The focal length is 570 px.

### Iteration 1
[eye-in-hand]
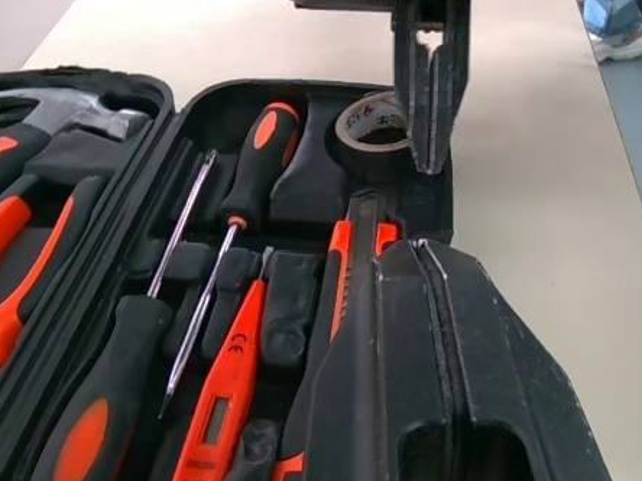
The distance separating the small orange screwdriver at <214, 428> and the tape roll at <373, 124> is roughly 6.5 inches.
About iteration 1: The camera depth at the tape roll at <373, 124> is 11.5 inches.

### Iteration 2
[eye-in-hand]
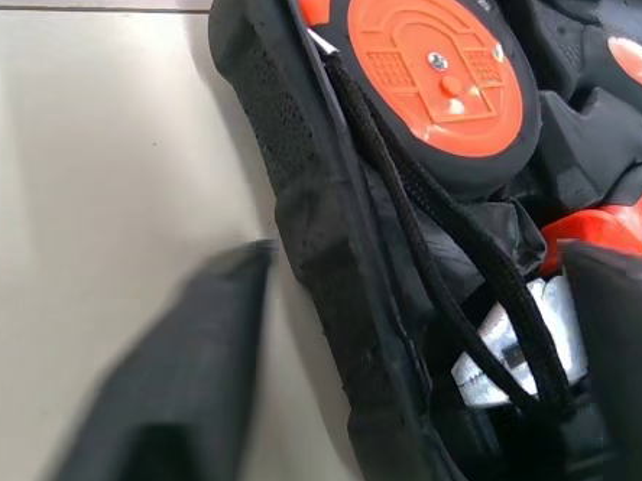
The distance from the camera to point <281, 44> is 3.9 inches.
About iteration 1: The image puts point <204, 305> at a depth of 9.3 inches.
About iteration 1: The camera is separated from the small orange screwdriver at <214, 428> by 8.0 inches.
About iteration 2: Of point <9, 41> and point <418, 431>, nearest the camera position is point <418, 431>.
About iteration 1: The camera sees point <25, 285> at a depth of 9.6 inches.
